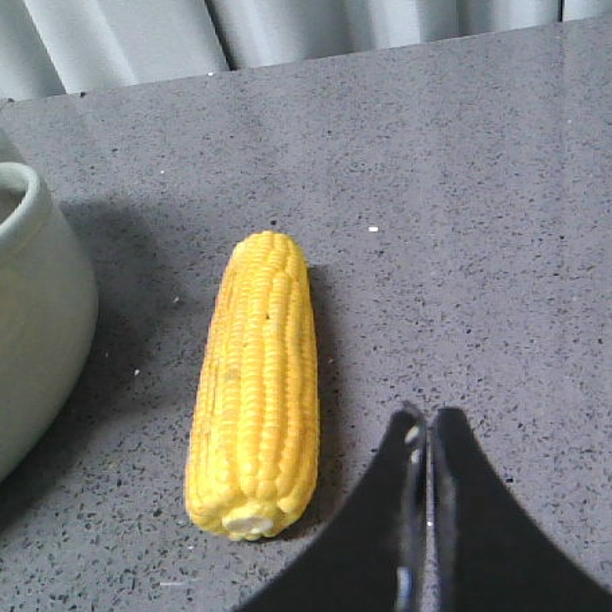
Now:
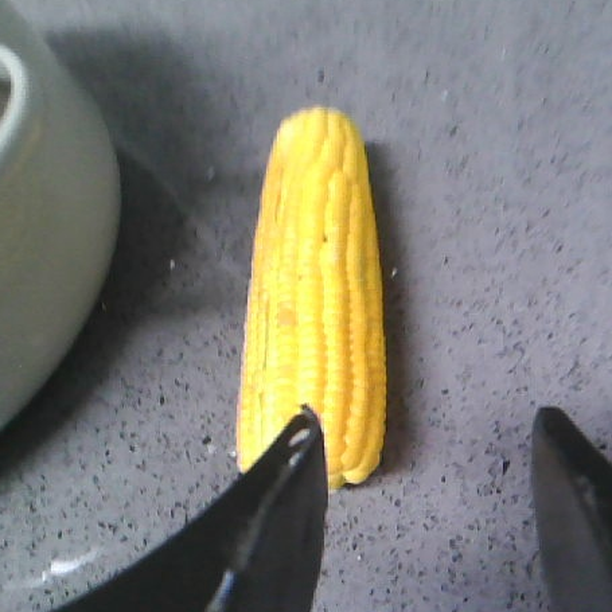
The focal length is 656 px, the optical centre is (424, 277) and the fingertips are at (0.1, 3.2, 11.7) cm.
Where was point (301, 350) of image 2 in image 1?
[243, 398]
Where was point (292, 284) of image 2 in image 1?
[238, 350]
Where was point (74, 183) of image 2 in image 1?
[61, 289]
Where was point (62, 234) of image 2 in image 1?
[47, 328]
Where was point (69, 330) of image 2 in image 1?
[43, 417]
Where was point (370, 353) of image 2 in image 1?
[304, 403]
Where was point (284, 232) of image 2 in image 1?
[234, 314]
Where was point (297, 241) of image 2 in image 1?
[245, 319]
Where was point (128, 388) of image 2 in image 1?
[89, 475]
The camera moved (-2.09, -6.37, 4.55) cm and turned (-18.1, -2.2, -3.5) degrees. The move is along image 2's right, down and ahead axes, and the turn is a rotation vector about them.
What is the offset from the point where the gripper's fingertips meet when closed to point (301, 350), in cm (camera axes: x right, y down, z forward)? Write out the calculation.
In image 1: (243, 398)
Lens distortion: small
With the camera's turn undone = (243, 398) rotated by (18.1, 2.2, 3.5) degrees = (270, 178)
Disparity in y = 178 - 350 = -172 px
Pixels from centre = 178 - 277 = -99 px
Depth = (focal length * move down - pixels from centre * move ahead) / disparity = (656 * (-6.37) - (-99) * 4.55) / (-172) = (-4178.72 - (-450.45)) / (-172) = -3728.27 / (-172) = 21.7 cm
Right of the camera = (x - centre x) * depth / focal length = (301 - 424) * 21.7 / 656 = -4.1 cm
Down from the camera = (y - centre y) * depth / focal length = (350 - 277) * 21.7 / 656 = 2.4 cm
Offset = (right, down, depth) - fingertips = (-4.1, 2.4, 21.7) - (0.1, 3.2, 11.7) = (-4.2, -0.8, 10.0) cm
Would the fingertips close on that exact spot? no
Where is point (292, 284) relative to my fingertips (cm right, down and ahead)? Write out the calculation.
In image 1: (238, 350)
Lens distortion: small
With the camera's turn undone = (238, 350) rotated by (18.1, 2.2, 3.5) degrees = (264, 130)
Disparity in y = 130 - 284 = -154 px
Pixels from centre = 130 - 277 = -147 px
Depth = (focal length * move down - pixels from centre * move ahead) / disparity = (656 * (-6.37) - (-147) * 4.55) / (-154) = (-4178.72 - (-668.85)) / (-154) = -3509.87 / (-154) = 22.8 cm
Right of the camera = (x - centre x) * depth / focal length = (292 - 424) * 22.8 / 656 = -4.6 cm
Down from the camera = (y - centre y) * depth / focal length = (284 - 277) * 22.8 / 656 = 0.2 cm
Offset = (right, down, depth) - fingertips = (-4.6, 0.2, 22.8) - (0.1, 3.2, 11.7) = (-4.7, -3.0, 11.1) cm
Would the fingertips close on that exact spot? no
